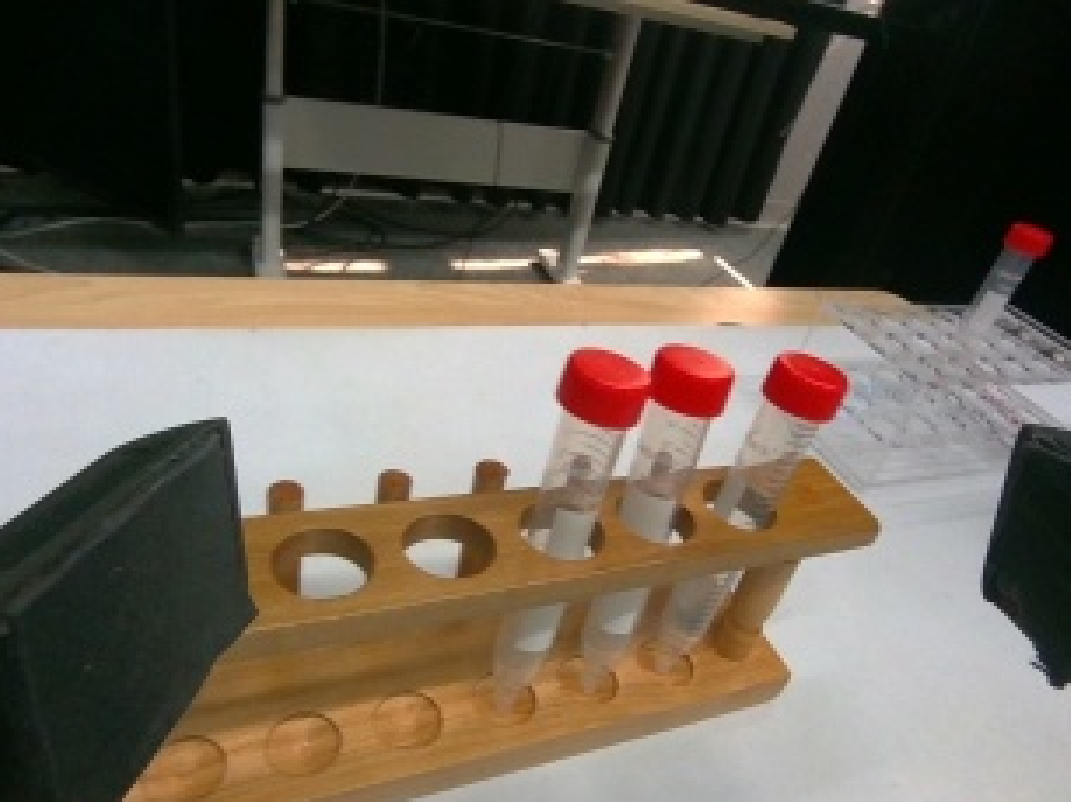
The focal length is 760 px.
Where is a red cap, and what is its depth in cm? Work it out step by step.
Pixel: (806, 379)
Edge pixels: (771, 369), (837, 402)
Size in pixels = √((837 − 771)² + (402 − 369)²) = 74 px
Real size ≈ 1.9 cm
Distance = focal length × real size ÷ size in pixels = 760 × 1.9 ÷ 74 = 19.5 cm
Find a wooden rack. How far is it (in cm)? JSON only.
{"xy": [344, 723], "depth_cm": 21.6}
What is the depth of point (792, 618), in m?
0.31
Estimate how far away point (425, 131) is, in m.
1.68
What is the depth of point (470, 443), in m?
0.36
